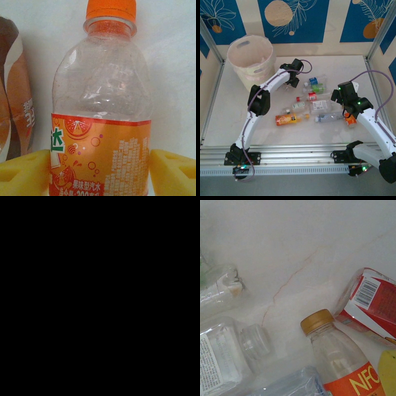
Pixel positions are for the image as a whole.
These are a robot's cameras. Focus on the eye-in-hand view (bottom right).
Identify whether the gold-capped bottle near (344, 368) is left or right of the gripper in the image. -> right
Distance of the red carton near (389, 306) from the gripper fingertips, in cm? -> 15.9 centimetres
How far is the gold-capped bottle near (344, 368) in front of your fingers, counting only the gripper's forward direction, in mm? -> 77 millimetres
